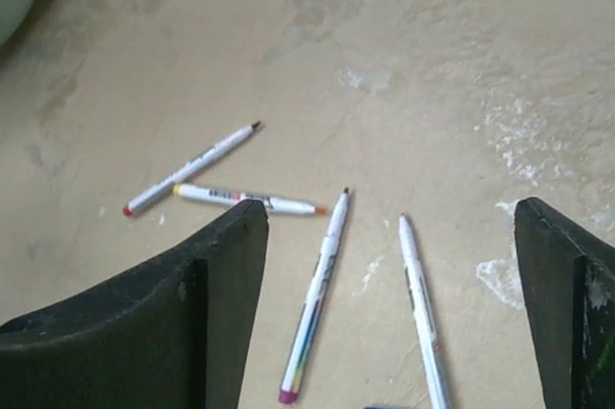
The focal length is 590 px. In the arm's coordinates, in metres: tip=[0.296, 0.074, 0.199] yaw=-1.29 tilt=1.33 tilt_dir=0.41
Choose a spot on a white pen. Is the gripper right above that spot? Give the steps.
White pen: at (233, 140)
Spot straight below the gripper: (559, 304)
Error right in the image ≈ -0.219 m
Error up in the image ≈ 0.130 m
Image right, in the arm's axes = (cos(yaw), sin(yaw)) = (cos(-1.29), sin(-1.29)) = (0.277, -0.961)
Image up, in the arm's axes = (-sin(yaw), cos(yaw)) = (0.961, 0.277)
Move = error right · image right + error up · image up = -0.219 · (0.277, -0.961) + 0.130 · (0.961, 0.277) = (0.064, 0.246) m
New position = tip + move = (0.296, 0.074) + (0.064, 0.246) = (0.360, 0.320) m
Length of the move = √(0.064² + 0.246²) = 0.254 m
Lined up (within 0.02 m)? 0.254 ≥ 0.02, so no
